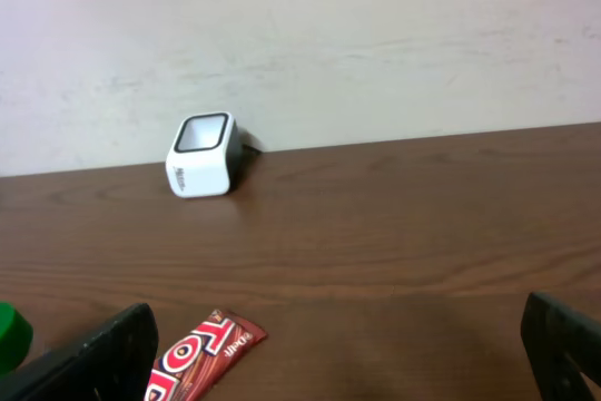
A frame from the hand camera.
### Is the white cube scanner at [204, 159] within a radius of 90 centimetres around the gripper fingertips? Yes or no?
Yes

